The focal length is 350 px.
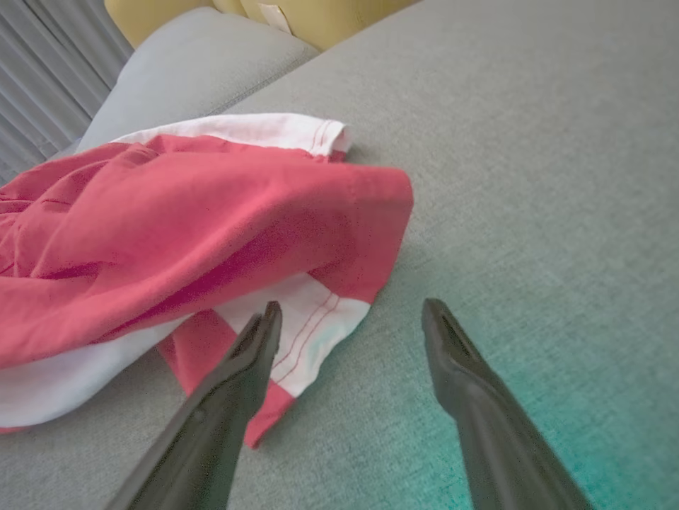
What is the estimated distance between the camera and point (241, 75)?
586 mm

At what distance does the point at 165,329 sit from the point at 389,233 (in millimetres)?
92

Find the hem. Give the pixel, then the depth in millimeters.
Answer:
[310,333], 128 millimeters

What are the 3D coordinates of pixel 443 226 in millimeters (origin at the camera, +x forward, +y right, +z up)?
(146, 43, 12)

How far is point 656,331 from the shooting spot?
0.315ft

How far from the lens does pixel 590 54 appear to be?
0.189 m

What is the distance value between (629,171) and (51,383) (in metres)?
0.248

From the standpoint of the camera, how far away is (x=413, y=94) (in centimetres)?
22.3

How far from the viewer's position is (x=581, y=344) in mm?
102

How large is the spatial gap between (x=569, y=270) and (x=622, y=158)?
59 millimetres

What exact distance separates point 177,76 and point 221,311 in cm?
71.5

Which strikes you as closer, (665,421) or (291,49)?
(665,421)

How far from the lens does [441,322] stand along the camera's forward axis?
9.2 centimetres

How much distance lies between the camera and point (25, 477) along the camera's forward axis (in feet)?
0.455

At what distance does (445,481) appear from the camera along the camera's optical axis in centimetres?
9.1

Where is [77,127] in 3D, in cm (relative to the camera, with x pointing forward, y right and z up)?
(319.2, -234.8, 114.3)

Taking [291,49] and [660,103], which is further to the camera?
[291,49]

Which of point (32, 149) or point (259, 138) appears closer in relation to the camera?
point (259, 138)
